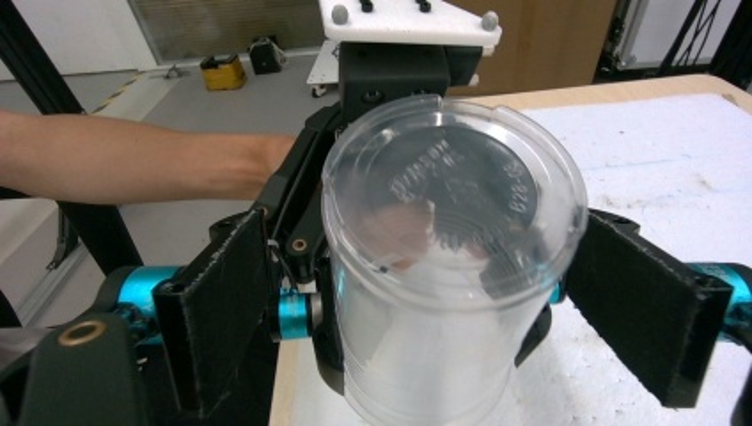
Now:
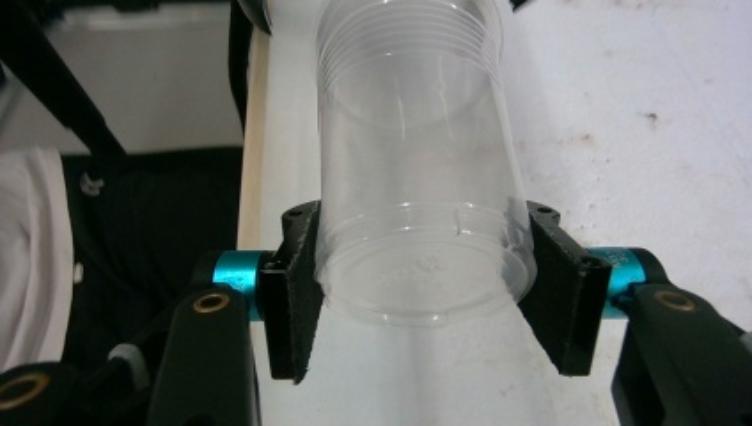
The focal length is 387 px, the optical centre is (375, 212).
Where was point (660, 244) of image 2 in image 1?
out of view
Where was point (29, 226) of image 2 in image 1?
hidden
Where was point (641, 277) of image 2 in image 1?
on the gripper
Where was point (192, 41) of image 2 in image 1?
[239, 210]
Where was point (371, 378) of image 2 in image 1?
out of view
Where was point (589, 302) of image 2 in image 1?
on the gripper
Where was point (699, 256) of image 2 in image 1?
out of view
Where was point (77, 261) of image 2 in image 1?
out of view
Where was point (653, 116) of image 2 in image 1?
hidden
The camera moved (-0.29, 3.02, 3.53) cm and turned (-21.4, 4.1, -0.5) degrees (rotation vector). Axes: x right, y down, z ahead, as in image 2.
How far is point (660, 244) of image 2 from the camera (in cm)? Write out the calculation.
Match in image 1: out of view, so can't triangulate
Depth by eye ≈ 21.4 cm
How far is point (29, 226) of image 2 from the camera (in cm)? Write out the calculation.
Match in image 1: hidden, so can't triangulate
Depth by eye ≈ 32.6 cm
